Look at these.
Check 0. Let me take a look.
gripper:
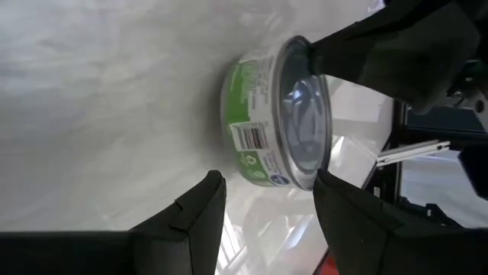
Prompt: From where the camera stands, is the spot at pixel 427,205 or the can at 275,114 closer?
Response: Checking the spot at pixel 427,205 against the can at 275,114, the one with less depth is the can at 275,114.

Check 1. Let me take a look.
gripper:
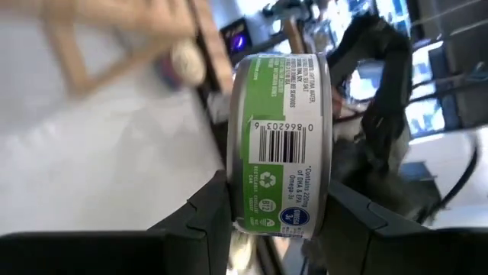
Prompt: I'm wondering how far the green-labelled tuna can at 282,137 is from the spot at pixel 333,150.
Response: The 3D distance between the spot at pixel 333,150 and the green-labelled tuna can at 282,137 comes to 27.2 centimetres.

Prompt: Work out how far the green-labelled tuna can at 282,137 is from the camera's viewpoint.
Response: As far as I can tell, the green-labelled tuna can at 282,137 is 8.0 centimetres from the camera.

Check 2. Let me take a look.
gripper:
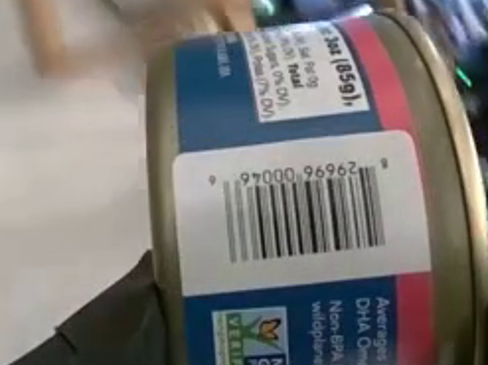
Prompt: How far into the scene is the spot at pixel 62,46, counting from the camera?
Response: In this image, the depth of the spot at pixel 62,46 is roughly 47.4 centimetres.

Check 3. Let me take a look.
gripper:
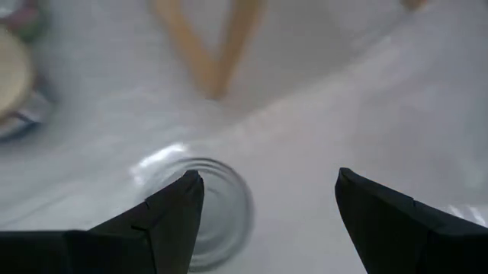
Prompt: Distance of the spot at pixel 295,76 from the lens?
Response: As far as I can tell, the spot at pixel 295,76 is 29.3 centimetres from the camera.

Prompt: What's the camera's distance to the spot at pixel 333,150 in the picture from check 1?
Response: The distance between the camera and the spot at pixel 333,150 in the picture from check 1 comes out to 33.0 centimetres.

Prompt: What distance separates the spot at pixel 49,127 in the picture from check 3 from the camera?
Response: The camera sees the spot at pixel 49,127 in the picture from check 3 at a depth of 20.7 centimetres.

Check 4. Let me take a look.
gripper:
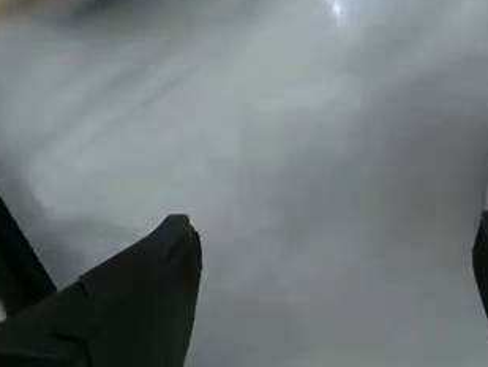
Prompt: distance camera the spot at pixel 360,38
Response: The estimated depth of the spot at pixel 360,38 from the camera is 13.6 centimetres.

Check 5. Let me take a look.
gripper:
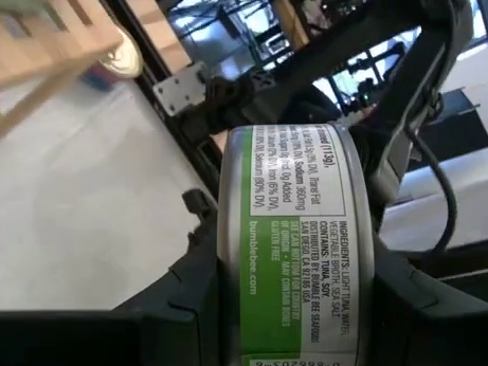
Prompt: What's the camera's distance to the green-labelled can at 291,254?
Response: Along the camera's viewing axis, the green-labelled can at 291,254 is 7.5 centimetres out.

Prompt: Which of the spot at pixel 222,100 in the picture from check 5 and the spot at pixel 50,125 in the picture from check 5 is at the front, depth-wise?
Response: Of the spot at pixel 222,100 in the picture from check 5 and the spot at pixel 50,125 in the picture from check 5, the shallower in depth is the spot at pixel 50,125 in the picture from check 5.

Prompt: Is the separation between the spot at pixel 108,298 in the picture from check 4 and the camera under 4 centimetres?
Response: Nope

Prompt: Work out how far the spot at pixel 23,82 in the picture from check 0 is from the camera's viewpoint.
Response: Relative to the camera, the spot at pixel 23,82 in the picture from check 0 sits at a depth of 7.5 centimetres.

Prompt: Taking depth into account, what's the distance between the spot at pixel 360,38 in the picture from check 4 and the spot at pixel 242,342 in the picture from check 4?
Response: The Euclidean distance from the spot at pixel 360,38 in the picture from check 4 to the spot at pixel 242,342 in the picture from check 4 measures 10.1 centimetres.

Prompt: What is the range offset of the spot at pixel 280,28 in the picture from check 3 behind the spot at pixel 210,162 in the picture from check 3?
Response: Compared with the spot at pixel 210,162 in the picture from check 3, the spot at pixel 280,28 in the picture from check 3 is farther from the lens by 7.0 centimetres.

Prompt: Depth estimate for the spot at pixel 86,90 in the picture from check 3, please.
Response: Looking through the camera, the spot at pixel 86,90 in the picture from check 3 is about 22.3 centimetres away.

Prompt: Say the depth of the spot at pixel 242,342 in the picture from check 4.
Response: The camera is separated from the spot at pixel 242,342 in the picture from check 4 by 16.8 centimetres.

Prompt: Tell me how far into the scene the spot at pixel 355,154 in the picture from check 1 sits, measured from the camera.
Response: Seen from the camera, the spot at pixel 355,154 in the picture from check 1 lies at a depth of 31.8 centimetres.

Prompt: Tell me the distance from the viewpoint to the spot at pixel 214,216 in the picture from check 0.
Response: Looking through the camera, the spot at pixel 214,216 in the picture from check 0 is about 8.2 centimetres away.

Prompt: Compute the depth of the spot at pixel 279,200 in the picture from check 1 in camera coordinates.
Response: Looking through the camera, the spot at pixel 279,200 in the picture from check 1 is about 8.4 centimetres away.

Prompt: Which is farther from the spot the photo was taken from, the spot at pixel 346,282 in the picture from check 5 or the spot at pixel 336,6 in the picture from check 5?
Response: As for the spot at pixel 346,282 in the picture from check 5 and the spot at pixel 336,6 in the picture from check 5, the farther away is the spot at pixel 336,6 in the picture from check 5.

